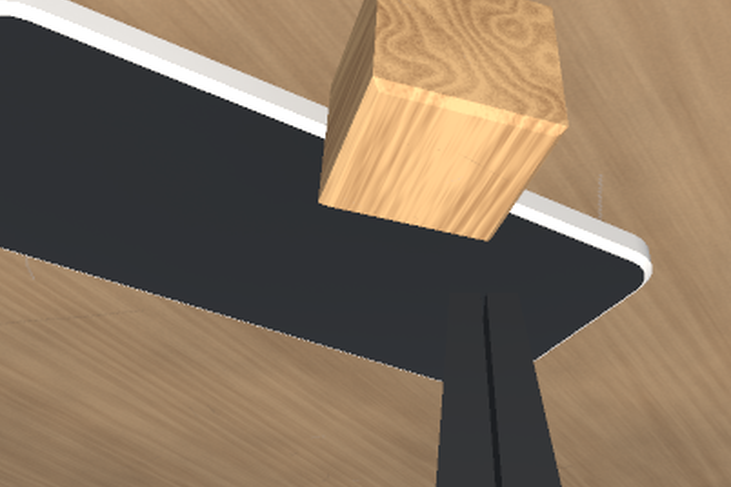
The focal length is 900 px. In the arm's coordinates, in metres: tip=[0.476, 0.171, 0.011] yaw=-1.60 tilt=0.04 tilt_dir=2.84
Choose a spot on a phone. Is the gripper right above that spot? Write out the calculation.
Phone: at (219, 193)
Where the gripper would land: (476, 213)
Offset right in the picture ≈ -0.052 m
Offset up in the picture ≈ -0.026 m (measured parallel to the ground, though from here the point appears above the landing spot)
Picture right, in the arm's axes = (cos(yaw), sin(yaw)) = (cos(-1.60), sin(-1.60)) = (-0.029, -1.000)
Picture up, in the arm's axes = (-sin(yaw), cos(yaw)) = (1.000, -0.029)
Move = offset right · picture right + offset up · picture up = -0.052 · (-0.029, -1.000) + (-0.026) · (1.000, -0.029) = (-0.024, 0.053) m
Target = tip + move = (0.476, 0.171) + (-0.024, 0.053) = (0.452, 0.224) m
Distance to move = √((-0.024)² + 0.053²) = 0.058 m
Lined up (within 0.02 m)? 0.058 ≥ 0.02, so no
